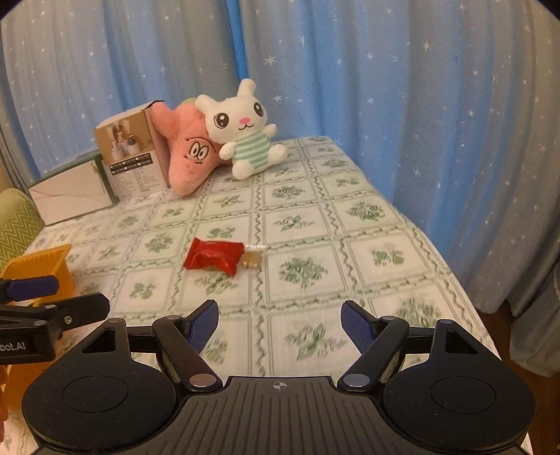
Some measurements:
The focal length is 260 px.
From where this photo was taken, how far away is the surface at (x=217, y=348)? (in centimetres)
Around 22.7 centimeters.
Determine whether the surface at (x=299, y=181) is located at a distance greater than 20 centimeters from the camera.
Yes.
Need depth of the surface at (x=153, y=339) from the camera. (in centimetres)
8.0 centimeters from the camera.
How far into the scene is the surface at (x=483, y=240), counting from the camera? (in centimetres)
The depth is 80.0 centimeters.
